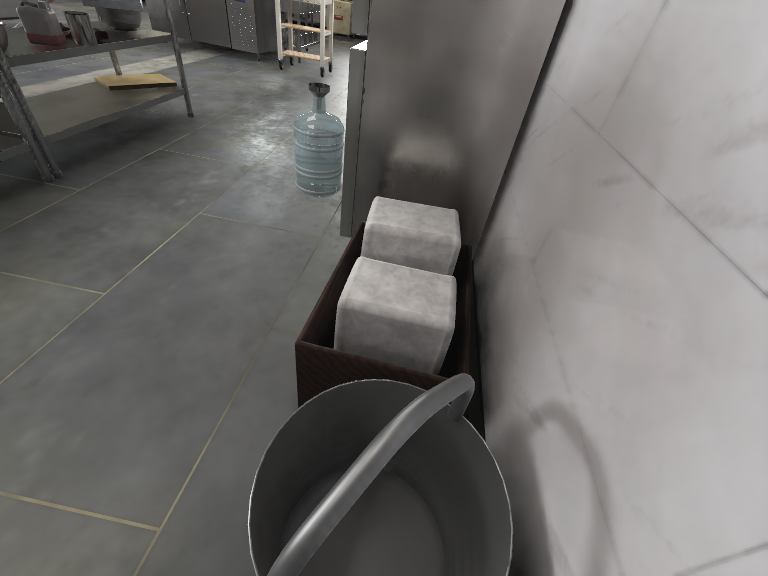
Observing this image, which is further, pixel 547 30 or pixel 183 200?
pixel 183 200

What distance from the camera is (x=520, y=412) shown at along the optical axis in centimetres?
73.5

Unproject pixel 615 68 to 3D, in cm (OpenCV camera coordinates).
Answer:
(41.0, -38.9, 62.6)

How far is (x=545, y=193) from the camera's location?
84.3cm

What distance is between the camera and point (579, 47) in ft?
2.669

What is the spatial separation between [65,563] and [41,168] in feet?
6.051

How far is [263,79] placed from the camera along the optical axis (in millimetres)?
3922

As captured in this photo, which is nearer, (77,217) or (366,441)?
(366,441)

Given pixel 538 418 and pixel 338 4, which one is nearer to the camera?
pixel 538 418

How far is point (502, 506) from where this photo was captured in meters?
0.573

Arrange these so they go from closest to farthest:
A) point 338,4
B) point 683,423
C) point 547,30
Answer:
point 683,423, point 547,30, point 338,4

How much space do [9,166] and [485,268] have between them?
2463 mm

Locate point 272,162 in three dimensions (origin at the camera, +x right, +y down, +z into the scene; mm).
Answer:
(-728, -819, 2306)

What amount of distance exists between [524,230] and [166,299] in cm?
123.7

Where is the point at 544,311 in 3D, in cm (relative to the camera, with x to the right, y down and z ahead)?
(32.6, 4.8, 71.7)

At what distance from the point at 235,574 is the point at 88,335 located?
873 mm

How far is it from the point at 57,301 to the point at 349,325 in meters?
1.107

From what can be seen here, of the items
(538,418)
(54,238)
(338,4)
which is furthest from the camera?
(338,4)

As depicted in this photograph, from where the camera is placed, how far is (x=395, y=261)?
1.050 meters

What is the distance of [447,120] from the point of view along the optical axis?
3.725ft

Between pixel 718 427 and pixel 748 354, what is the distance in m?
0.070

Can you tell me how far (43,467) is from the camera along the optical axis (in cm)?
84.1

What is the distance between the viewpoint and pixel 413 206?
110.9cm
